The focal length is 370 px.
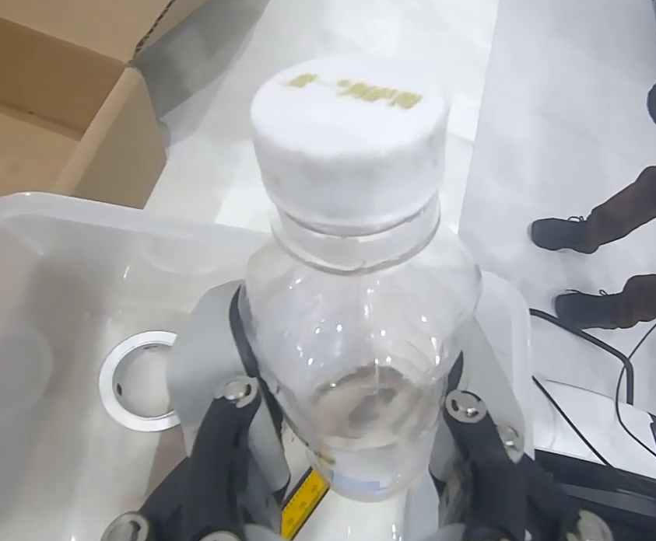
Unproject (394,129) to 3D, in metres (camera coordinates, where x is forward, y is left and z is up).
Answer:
(0.065, -0.011, 0.024)

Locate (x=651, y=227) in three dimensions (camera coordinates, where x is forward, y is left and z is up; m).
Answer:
(1.281, -1.192, 0.169)

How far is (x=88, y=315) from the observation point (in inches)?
7.66

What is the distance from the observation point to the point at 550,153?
1.281m

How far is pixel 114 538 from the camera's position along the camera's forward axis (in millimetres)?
68

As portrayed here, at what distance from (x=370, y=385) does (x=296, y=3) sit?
31.3cm

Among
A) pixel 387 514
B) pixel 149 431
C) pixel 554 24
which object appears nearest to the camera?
pixel 149 431

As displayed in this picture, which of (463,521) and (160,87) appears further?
(160,87)

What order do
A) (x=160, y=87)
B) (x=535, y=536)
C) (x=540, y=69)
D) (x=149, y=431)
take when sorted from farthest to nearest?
(x=540, y=69) > (x=160, y=87) > (x=149, y=431) > (x=535, y=536)

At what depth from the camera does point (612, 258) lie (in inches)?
46.83

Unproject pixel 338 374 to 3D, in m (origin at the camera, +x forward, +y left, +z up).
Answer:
(0.092, -0.003, -0.026)

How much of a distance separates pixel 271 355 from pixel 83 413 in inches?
5.82

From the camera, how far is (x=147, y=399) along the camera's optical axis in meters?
0.193

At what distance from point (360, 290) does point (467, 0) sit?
38.8 cm

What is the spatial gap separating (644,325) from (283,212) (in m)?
1.478

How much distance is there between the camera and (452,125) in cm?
30.0

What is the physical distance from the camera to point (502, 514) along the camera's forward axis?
0.203 ft

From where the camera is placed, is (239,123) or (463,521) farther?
(239,123)

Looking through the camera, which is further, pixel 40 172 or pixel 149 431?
pixel 40 172

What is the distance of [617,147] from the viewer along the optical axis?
137.3 cm

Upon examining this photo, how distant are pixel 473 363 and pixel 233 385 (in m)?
0.067

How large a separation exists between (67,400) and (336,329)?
172 millimetres

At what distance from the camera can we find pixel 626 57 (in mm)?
1565
